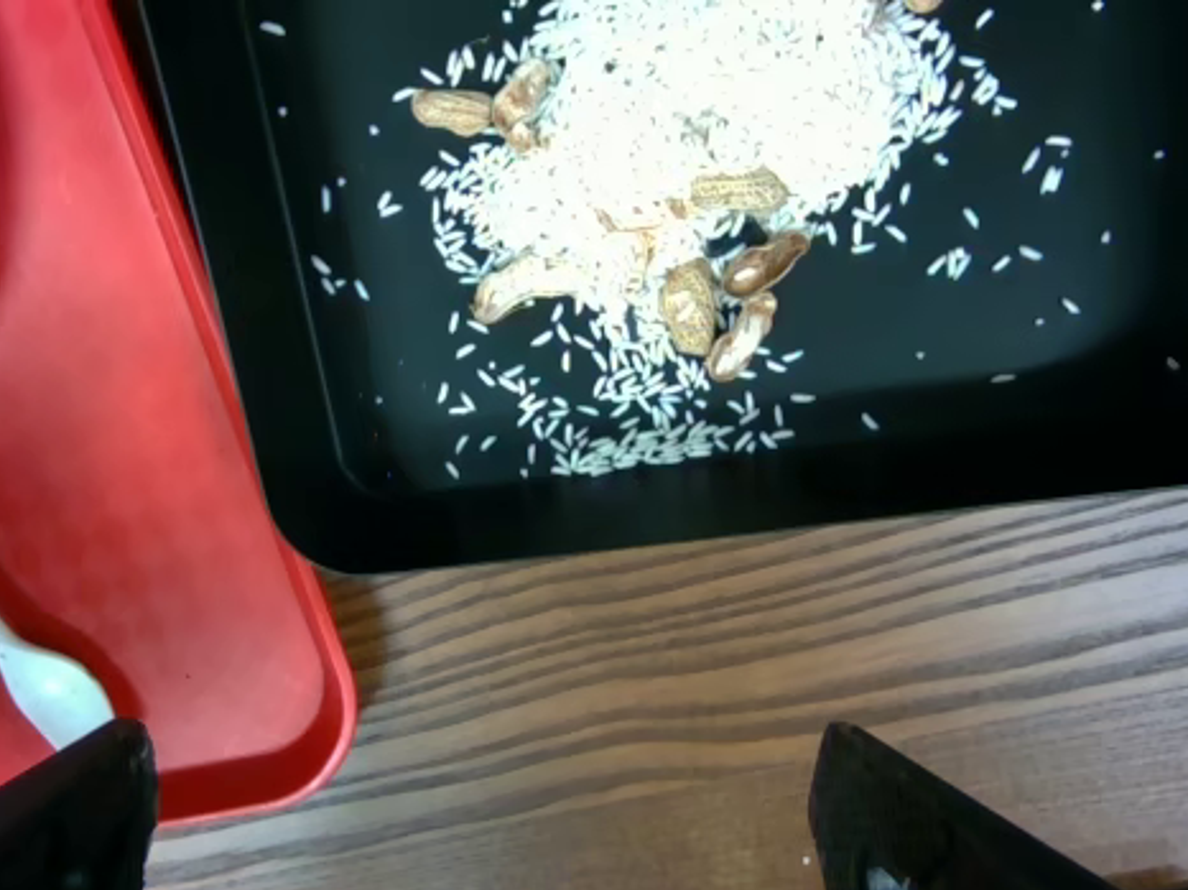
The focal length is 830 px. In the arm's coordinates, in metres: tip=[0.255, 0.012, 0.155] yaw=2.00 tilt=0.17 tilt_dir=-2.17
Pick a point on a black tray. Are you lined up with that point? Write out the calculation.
Black tray: pixel (1143, 77)
Where the gripper would land: (532, 426)
Gap right in the picture ≈ 0.151 m
Gap up in the picture ≈ 0.096 m
Picture right, in the arm's axes = (cos(yaw), sin(yaw)) = (cos(2.00), sin(2.00)) = (-0.416, 0.909)
Picture up, in the arm's axes = (-sin(yaw), cos(yaw)) = (-0.909, -0.416)
Move = gap right × picture right + gap up × picture up = 0.151 × (-0.416, 0.909) + 0.096 × (-0.909, -0.416) = (-0.150, 0.097) m
New position = tip + move = (0.255, 0.012) + (-0.150, 0.097) = (0.105, 0.109) m
Distance to move = √((-0.150)² + 0.097²) = 0.179 m
Lined up (within 0.02 m)? 0.179 ≥ 0.02, so no
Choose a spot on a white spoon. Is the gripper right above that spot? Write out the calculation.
White spoon: pixel (57, 689)
Where the gripper would land: (532, 426)
Gap right in the picture ≈ -0.165 m
Gap up in the picture ≈ -0.099 m
Picture right, in the arm's axes = (cos(yaw), sin(yaw)) = (cos(2.00), sin(2.00)) = (-0.416, 0.909)
Picture up, in the arm's axes = (-sin(yaw), cos(yaw)) = (-0.909, -0.416)
Move = gap right × picture right + gap up × picture up = -0.165 × (-0.416, 0.909) + (-0.099) × (-0.909, -0.416) = (0.159, -0.109) m
New position = tip + move = (0.255, 0.012) + (0.159, -0.109) = (0.414, -0.097) m
Distance to move = √(0.159² + (-0.109)²) = 0.193 m
Lined up (within 0.02 m)? 0.193 ≥ 0.02, so no
